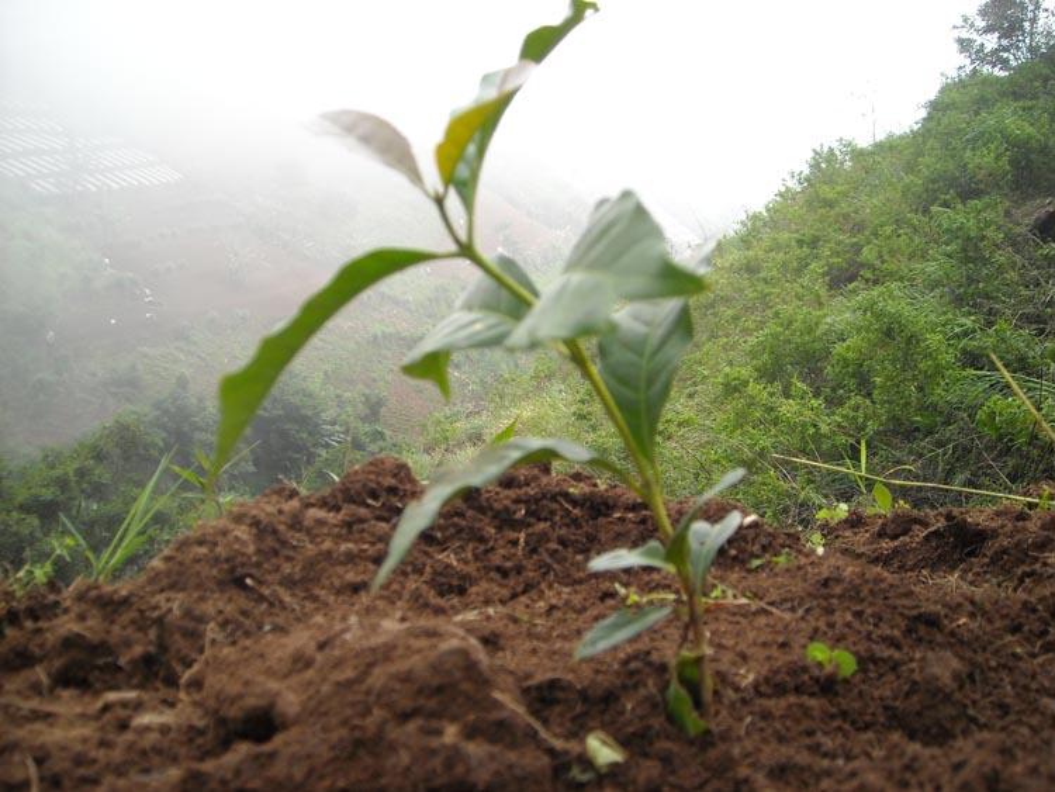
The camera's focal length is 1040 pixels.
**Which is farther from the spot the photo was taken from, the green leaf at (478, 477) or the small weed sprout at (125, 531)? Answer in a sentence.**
Measured from the camera, the farther of the green leaf at (478, 477) and the small weed sprout at (125, 531) is the small weed sprout.

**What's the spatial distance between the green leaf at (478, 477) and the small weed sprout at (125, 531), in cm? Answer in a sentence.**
Measured in 3D, the distance from the green leaf at (478, 477) to the small weed sprout at (125, 531) is 44.5 cm.

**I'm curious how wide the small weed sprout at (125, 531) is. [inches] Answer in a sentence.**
From the image, the width of the small weed sprout at (125, 531) is estimated at 2.5 in.

